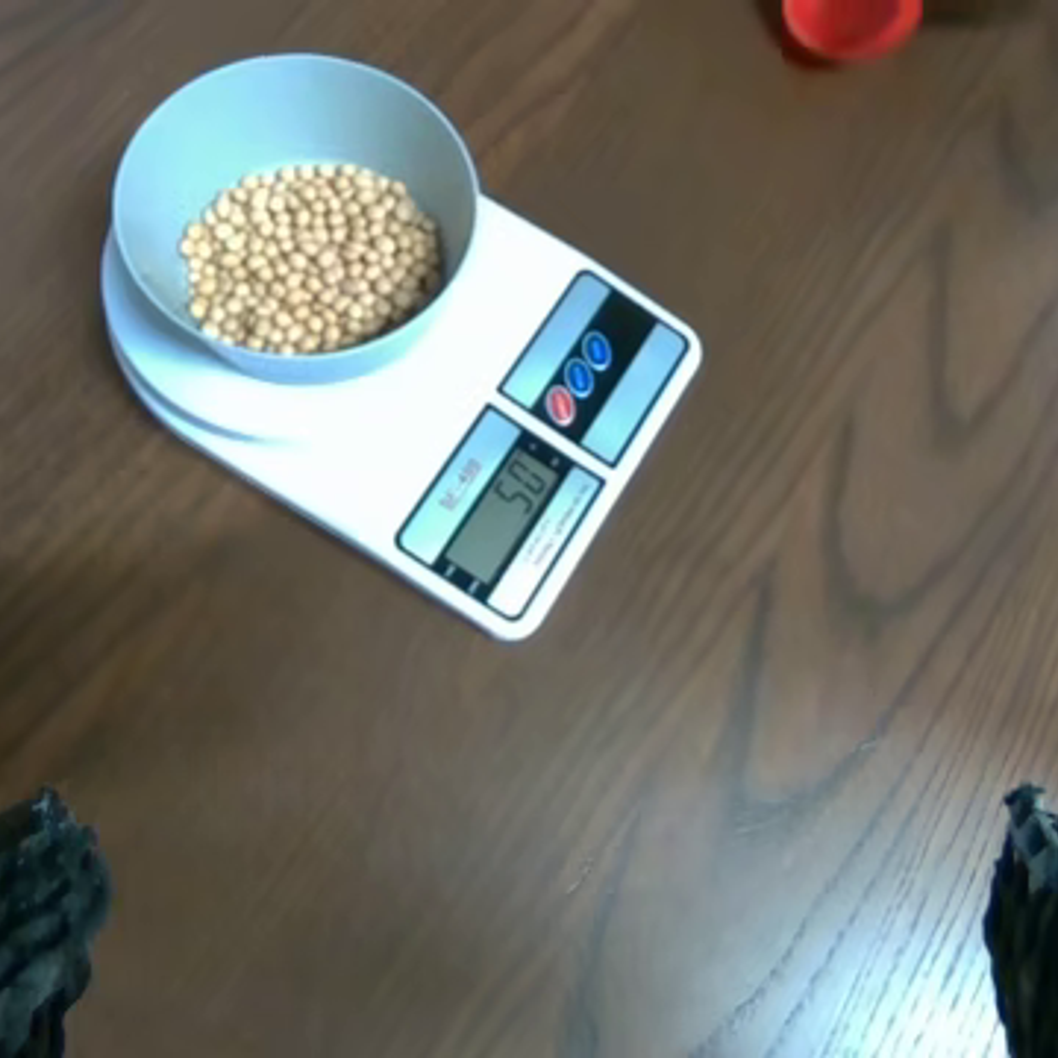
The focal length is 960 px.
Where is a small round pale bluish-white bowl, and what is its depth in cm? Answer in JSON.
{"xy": [274, 113], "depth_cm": 34.7}
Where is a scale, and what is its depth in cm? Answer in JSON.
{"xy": [459, 459], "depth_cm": 36.3}
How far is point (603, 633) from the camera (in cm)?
37.1
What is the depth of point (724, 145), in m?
0.45
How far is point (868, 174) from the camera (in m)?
0.46
